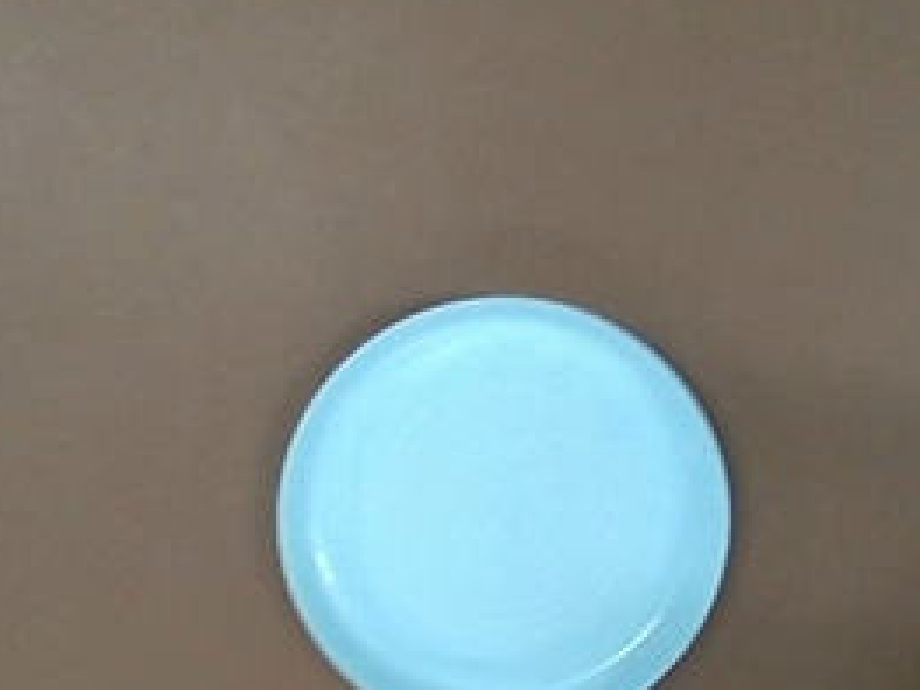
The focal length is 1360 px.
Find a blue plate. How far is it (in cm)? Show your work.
Pixel: (508, 481)
Edges: (278, 518), (729, 518)
Span in pixels = 729 - 278 = 451 px
Actual span ≈ 18.7 cm
Depth = focal length * actual span / span in pixels = 1360 * 18.7 / 451 = 56.4 cm
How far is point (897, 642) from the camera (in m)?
0.574
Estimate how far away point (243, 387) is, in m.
0.584
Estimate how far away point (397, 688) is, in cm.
58.4
